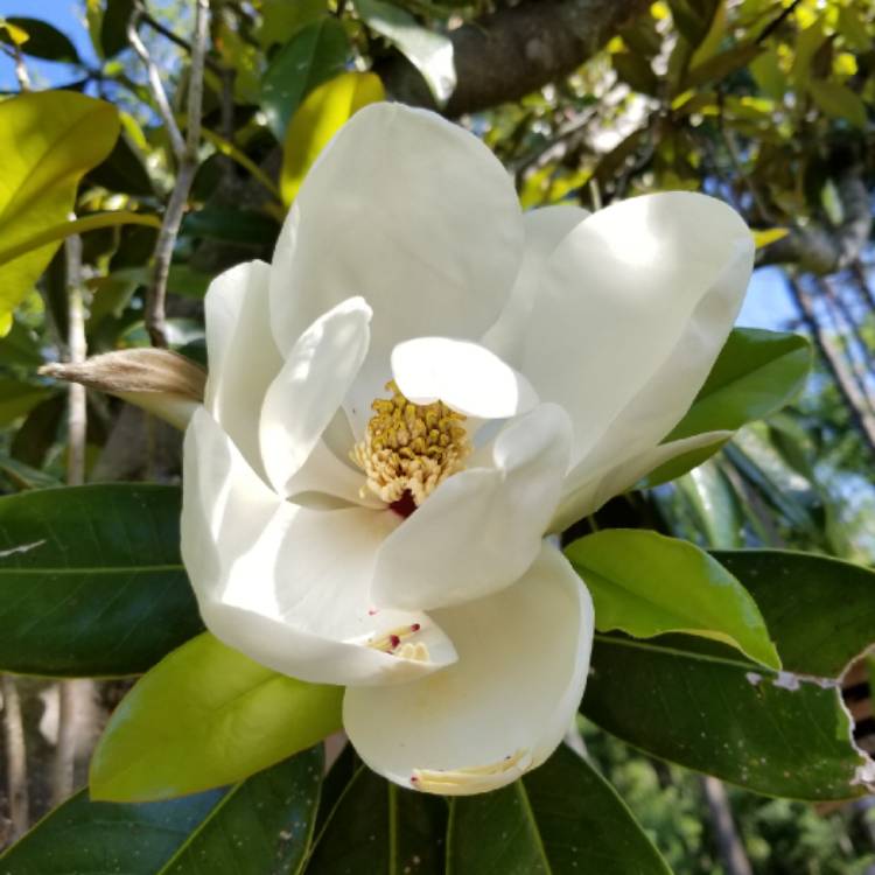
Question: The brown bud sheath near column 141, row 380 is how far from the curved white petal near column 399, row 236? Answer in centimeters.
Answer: 10.3 cm

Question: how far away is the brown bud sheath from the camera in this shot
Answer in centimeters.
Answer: 44.7 cm

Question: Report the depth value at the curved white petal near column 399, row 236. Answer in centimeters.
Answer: 49.2 cm

